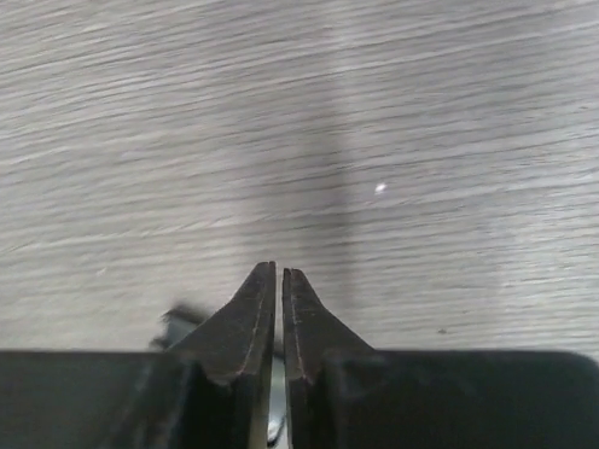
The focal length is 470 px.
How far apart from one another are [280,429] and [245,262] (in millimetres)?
67

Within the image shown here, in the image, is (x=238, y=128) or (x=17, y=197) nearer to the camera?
(x=238, y=128)

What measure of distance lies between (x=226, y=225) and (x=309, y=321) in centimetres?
8.0

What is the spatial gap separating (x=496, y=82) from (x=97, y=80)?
0.136 meters

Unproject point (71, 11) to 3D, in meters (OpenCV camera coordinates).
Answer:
(-0.082, -0.077, 0.165)

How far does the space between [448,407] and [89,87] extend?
17.4cm

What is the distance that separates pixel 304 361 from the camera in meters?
0.078

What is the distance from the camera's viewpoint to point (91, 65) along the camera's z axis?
168 millimetres

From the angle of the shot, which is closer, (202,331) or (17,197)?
(202,331)

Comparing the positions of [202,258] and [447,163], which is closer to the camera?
[447,163]

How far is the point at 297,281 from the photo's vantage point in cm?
13.2

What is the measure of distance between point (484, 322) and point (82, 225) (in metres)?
0.152

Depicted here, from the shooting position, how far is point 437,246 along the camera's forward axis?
158 millimetres

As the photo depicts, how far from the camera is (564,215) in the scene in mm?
149

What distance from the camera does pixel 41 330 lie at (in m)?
0.196

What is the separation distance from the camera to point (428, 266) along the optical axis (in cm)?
16.0

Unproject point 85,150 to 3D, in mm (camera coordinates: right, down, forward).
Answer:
(-81, -28, 175)

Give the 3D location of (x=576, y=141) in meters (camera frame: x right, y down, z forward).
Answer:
(0.084, -0.025, 0.144)

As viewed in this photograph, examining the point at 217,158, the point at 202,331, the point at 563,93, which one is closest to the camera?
the point at 202,331

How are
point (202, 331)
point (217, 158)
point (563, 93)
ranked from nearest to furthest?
point (202, 331) → point (563, 93) → point (217, 158)

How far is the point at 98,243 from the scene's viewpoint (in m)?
0.182

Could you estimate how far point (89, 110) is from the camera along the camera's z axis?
0.172m

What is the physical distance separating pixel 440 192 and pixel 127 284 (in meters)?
0.121
